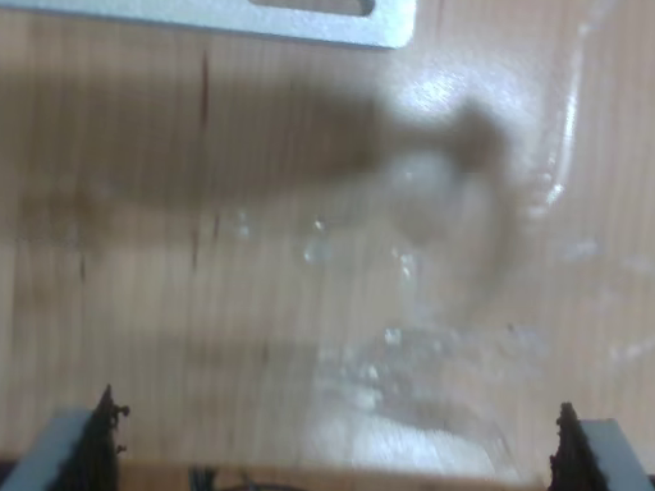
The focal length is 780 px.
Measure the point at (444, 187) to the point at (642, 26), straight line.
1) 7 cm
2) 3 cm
1
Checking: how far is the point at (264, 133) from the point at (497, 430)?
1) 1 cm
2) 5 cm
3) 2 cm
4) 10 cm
4
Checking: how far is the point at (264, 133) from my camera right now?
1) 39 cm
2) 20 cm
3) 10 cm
2
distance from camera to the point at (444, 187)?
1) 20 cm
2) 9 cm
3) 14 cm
1
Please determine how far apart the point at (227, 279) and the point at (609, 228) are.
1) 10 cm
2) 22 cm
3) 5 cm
1
